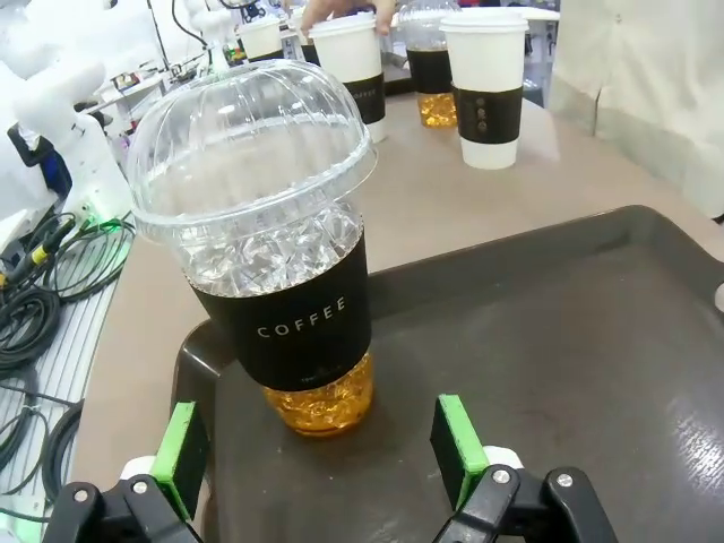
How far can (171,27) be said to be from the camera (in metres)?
2.080

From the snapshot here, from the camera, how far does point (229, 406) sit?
0.784 ft

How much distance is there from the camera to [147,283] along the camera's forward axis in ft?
1.196

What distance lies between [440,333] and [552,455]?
10.6cm

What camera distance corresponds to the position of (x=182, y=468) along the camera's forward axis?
94 millimetres

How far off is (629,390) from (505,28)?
31.5cm

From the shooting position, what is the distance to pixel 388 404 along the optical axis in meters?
0.227

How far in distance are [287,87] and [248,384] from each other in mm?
190

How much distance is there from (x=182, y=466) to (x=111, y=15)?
2.726m

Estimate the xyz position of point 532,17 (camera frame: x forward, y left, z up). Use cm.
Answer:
(170.7, -89.0, 138.3)

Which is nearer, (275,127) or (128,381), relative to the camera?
(275,127)

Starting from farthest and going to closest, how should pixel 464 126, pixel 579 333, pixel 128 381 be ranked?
pixel 464 126 > pixel 128 381 > pixel 579 333

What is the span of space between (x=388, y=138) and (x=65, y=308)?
0.633 meters

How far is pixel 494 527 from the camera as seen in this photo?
68 mm

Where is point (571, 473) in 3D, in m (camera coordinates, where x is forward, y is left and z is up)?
(0.082, -0.050, -0.046)

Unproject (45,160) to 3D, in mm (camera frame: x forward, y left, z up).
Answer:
(2758, 2827, 1080)

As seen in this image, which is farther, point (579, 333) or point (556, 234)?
point (556, 234)

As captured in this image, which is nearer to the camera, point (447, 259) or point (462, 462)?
point (462, 462)

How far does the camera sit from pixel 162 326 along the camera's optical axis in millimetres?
313

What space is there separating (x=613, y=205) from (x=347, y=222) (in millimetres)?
320

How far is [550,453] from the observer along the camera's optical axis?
0.186m

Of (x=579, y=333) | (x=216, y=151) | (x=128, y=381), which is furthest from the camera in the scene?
(x=128, y=381)

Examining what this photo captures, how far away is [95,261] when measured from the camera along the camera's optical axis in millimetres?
706
